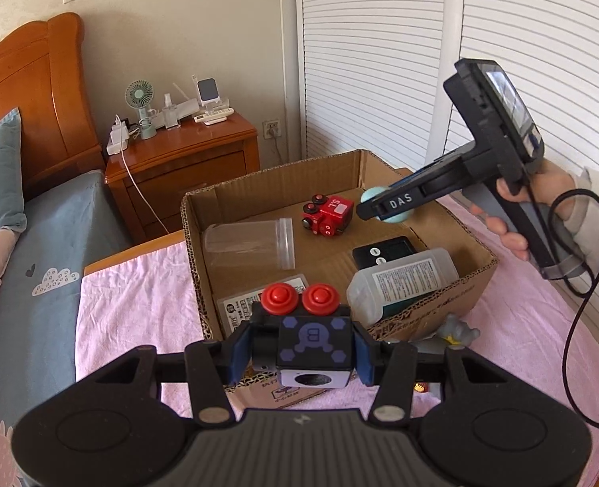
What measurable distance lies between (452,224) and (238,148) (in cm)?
73.5

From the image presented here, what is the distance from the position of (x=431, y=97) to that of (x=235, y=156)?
58.8cm

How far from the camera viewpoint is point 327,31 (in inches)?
33.97

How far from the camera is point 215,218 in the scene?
368mm

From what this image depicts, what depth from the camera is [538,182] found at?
143 mm

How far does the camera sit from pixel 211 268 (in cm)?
32.2

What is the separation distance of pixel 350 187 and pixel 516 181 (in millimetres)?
303

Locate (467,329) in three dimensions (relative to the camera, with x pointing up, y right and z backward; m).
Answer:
(-0.072, 0.144, -0.218)

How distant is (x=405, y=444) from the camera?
0.153ft

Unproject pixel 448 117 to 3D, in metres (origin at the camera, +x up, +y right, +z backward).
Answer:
(0.285, 0.331, -0.560)

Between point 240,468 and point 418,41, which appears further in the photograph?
point 418,41

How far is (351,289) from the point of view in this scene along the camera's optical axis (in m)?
0.249

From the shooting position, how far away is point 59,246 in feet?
1.714

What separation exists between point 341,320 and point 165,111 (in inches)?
40.19

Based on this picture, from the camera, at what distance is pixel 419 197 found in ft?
0.650

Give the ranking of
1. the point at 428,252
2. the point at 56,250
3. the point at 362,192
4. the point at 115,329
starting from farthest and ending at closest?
the point at 56,250
the point at 362,192
the point at 115,329
the point at 428,252

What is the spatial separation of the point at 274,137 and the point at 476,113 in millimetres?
1281

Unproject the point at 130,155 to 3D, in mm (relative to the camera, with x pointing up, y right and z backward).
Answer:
(278, -523, -788)

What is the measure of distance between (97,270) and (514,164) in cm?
46.5

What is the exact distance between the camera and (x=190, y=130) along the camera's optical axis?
2.898ft

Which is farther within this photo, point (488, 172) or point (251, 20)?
point (251, 20)

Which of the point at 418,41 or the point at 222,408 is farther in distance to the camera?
the point at 418,41

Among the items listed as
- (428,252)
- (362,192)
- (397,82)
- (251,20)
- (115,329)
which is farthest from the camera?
(251,20)
